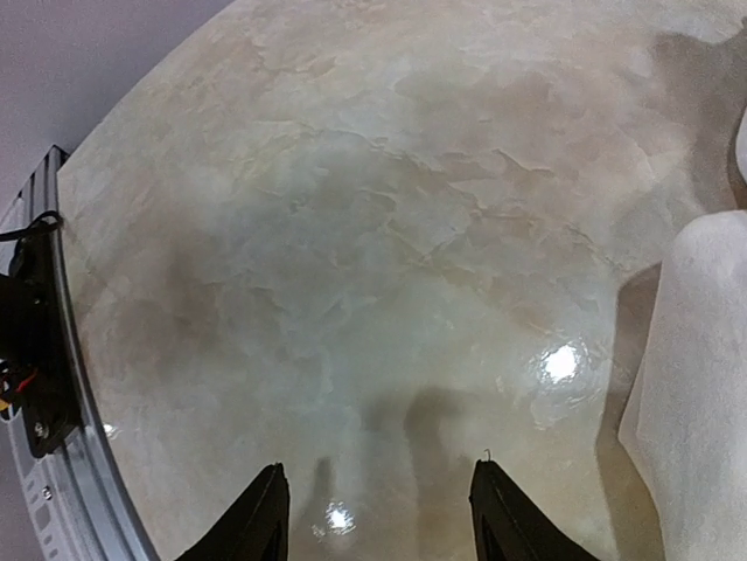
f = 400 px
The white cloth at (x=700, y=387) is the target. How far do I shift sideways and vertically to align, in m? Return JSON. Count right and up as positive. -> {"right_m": 0.088, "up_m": 0.026}
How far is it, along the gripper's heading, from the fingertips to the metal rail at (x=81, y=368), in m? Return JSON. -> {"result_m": 0.100}
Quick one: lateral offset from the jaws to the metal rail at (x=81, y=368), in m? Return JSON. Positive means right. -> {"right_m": -0.190}
